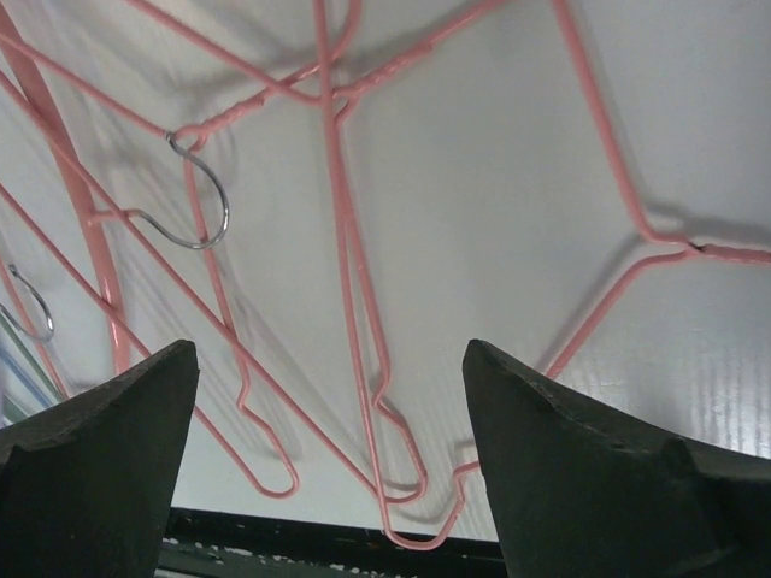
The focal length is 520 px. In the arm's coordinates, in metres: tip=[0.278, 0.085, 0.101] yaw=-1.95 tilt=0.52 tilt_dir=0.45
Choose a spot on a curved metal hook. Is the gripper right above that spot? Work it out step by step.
Curved metal hook: pixel (198, 246)
Spot straight below the gripper: (414, 226)
Offset right in the image ≈ -0.113 m
Offset up in the image ≈ -0.031 m
Image right, in the arm's axes = (cos(yaw), sin(yaw)) = (cos(-1.95), sin(-1.95)) = (-0.370, -0.929)
Image up, in the arm's axes = (-sin(yaw), cos(yaw)) = (0.929, -0.370)
Move = offset right × image right + offset up × image up = -0.113 × (-0.370, -0.929) + (-0.031) × (0.929, -0.370) = (0.013, 0.116) m
Target = tip + move = (0.278, 0.085) + (0.013, 0.116) = (0.291, 0.201) m
Length of the move = √(0.013² + 0.116²) = 0.117 m
Lined up (within 0.02 m)? 0.117 ≥ 0.02, so no
